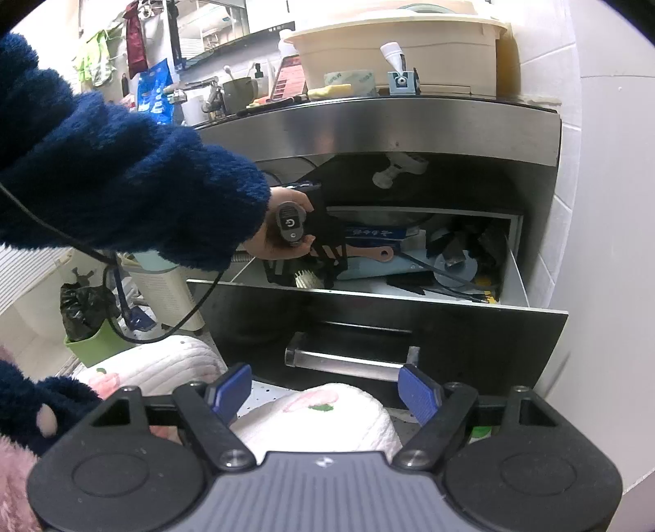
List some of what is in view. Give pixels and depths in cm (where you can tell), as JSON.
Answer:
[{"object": "black bag", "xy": [84, 311], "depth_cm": 86.2}, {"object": "metal bar handle", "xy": [352, 360], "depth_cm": 31.0}, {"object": "white basket", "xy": [168, 287], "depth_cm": 99.3}, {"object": "blue fleece sleeve", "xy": [123, 184], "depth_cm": 18.1}, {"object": "white hairbrush", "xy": [308, 280]}, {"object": "drawer", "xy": [409, 305], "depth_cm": 28.0}]

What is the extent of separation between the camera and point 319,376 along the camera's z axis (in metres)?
0.37

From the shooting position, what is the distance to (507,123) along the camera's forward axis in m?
0.27

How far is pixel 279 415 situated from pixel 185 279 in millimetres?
908

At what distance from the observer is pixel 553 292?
12.31 inches

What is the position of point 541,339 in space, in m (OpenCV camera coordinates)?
(0.211, 0.042, 0.245)

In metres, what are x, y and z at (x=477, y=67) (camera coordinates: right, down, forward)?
(0.265, -0.406, 0.373)

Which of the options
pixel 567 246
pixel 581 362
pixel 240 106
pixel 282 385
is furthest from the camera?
pixel 240 106

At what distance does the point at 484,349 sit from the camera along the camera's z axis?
279 millimetres

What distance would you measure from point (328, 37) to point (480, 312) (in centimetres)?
54.2

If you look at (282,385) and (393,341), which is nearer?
(393,341)

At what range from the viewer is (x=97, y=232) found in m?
0.19

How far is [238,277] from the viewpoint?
1.498ft

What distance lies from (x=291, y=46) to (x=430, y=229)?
26.20 inches

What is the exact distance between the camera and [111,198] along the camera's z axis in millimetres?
179

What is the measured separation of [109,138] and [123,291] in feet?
4.49

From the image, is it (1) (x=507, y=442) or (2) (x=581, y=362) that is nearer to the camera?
(1) (x=507, y=442)

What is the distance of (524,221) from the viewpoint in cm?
43.8
